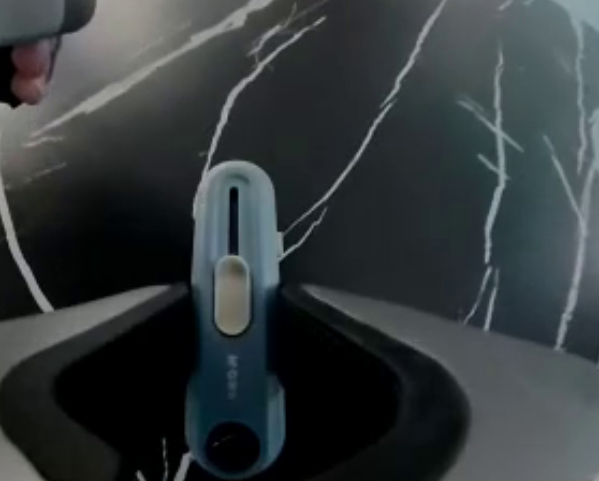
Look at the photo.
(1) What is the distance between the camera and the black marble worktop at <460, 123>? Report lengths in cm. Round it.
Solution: 20 cm
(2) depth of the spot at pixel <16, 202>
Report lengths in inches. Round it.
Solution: 6 in
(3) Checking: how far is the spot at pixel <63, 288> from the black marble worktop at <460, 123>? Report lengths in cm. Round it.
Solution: 25 cm
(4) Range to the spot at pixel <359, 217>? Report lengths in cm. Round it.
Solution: 17 cm
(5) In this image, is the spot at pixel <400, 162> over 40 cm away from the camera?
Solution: no
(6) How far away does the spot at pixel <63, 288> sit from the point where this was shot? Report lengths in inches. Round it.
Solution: 5 in
